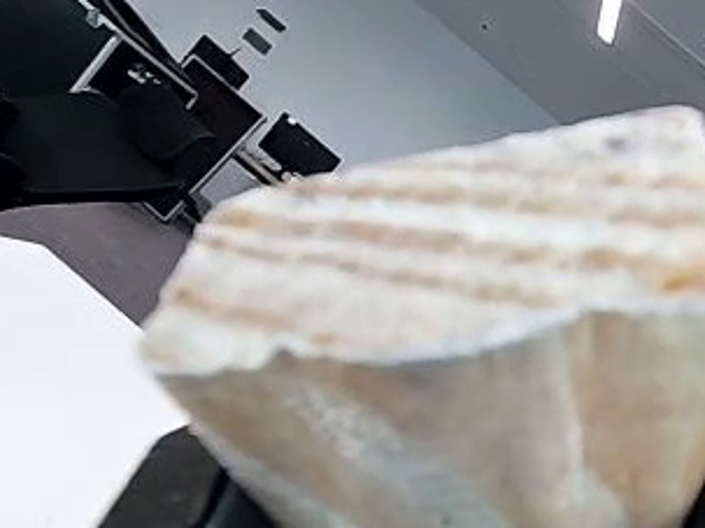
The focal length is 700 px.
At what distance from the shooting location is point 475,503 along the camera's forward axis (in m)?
0.062

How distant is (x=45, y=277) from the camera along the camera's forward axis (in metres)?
0.739

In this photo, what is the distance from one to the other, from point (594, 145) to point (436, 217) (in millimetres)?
18

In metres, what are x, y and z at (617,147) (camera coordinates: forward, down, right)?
(0.067, -0.011, 0.026)

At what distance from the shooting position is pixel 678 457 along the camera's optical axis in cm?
5.9

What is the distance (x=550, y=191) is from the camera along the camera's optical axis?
6.5cm

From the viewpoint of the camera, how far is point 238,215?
74mm

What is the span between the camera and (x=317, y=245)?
0.222 ft

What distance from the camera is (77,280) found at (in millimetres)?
787

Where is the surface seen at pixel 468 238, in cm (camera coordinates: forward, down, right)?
(6.4, -0.2, 1.1)

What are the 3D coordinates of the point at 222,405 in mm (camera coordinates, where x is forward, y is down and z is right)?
(63, 13, -11)

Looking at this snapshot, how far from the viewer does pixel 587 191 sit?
0.210ft

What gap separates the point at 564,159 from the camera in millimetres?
68
